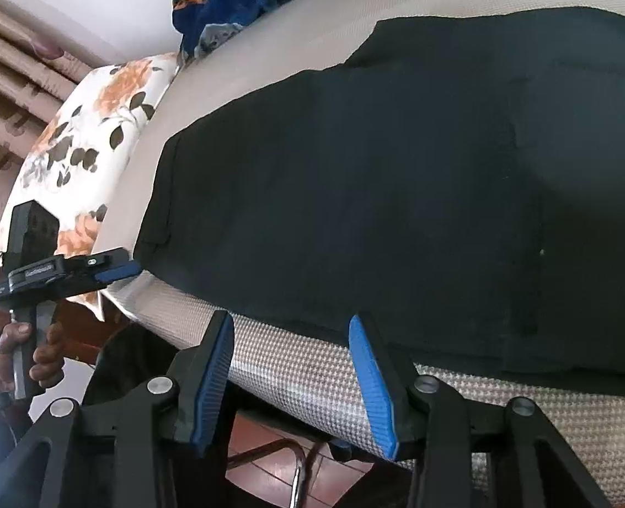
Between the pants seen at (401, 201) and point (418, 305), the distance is 5.3 cm.
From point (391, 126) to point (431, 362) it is 12.7 cm.
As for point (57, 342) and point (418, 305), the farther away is point (57, 342).
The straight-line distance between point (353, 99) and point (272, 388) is 18.6 cm.
